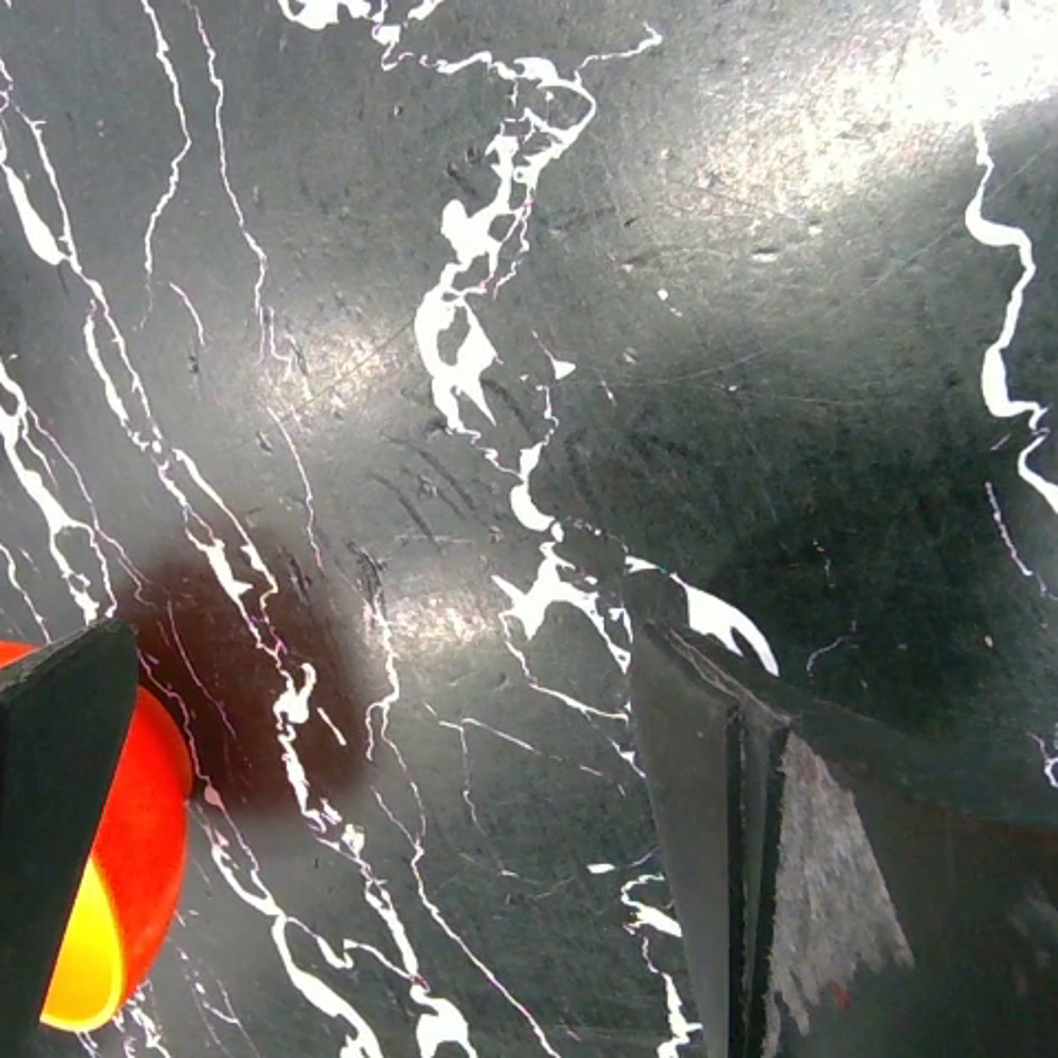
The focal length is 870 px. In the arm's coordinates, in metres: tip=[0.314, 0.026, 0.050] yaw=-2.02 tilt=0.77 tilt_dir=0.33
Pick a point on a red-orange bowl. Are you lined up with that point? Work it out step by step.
Red-orange bowl: pixel (131, 880)
Where the gripper would land, going straight down: (487, 566)
Error right in the picture ≈ -0.067 m
Error up in the picture ≈ -0.080 m
Picture right, in the arm's axes = (cos(yaw), sin(yaw)) = (cos(-2.02), sin(-2.02)) = (-0.434, -0.901)
Picture up, in the arm's axes = (-sin(yaw), cos(yaw)) = (0.901, -0.434)
Move = error right × picture right + error up × picture up = -0.067 × (-0.434, -0.901) + (-0.080) × (0.901, -0.434) = (-0.043, 0.095) m
Target = tip + move = (0.314, 0.026) + (-0.043, 0.095) = (0.271, 0.121) m
Length of the move = √((-0.043)² + 0.095²) = 0.104 m
Lined up (within 0.02 m)? 0.104 ≥ 0.02, so no
